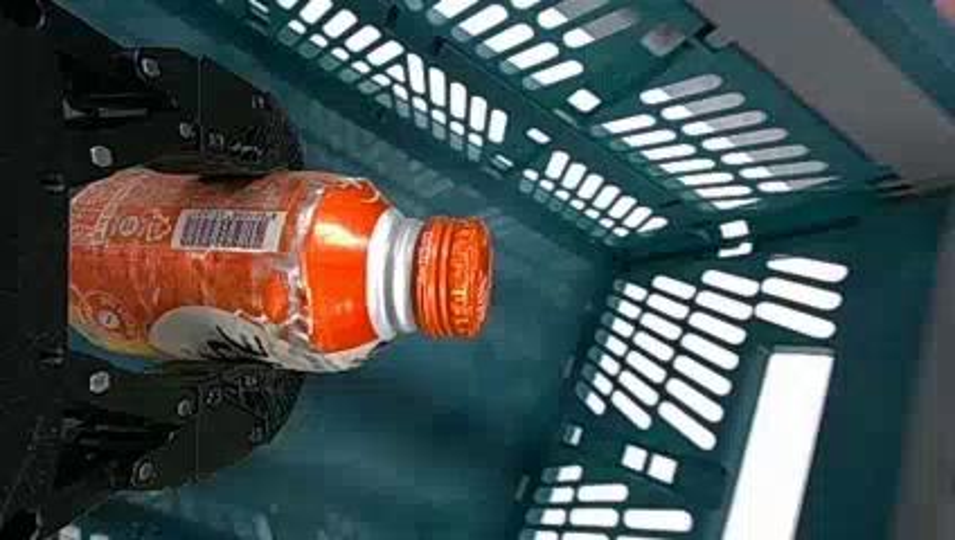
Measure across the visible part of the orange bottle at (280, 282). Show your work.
Actual size ≈ 5.8 cm
Endpoints: (278, 362), (283, 173)
Apparent size = √((283 - 278)² + (362 - 173)²) = 189 px
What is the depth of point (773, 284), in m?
0.243
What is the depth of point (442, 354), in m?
0.329
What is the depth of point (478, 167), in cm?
34.2
